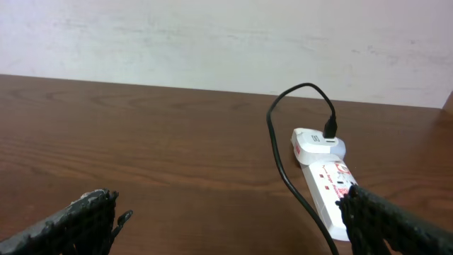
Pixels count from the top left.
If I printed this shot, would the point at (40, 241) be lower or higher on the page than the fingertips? In the shot, the point at (40, 241) appears lower than the fingertips.
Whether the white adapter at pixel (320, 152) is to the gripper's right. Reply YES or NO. YES.
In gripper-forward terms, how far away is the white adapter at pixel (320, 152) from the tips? Roughly 21.3 centimeters ahead of the tips.
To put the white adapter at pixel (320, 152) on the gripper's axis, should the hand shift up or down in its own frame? Move the gripper down.
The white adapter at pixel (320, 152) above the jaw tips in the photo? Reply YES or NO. YES.
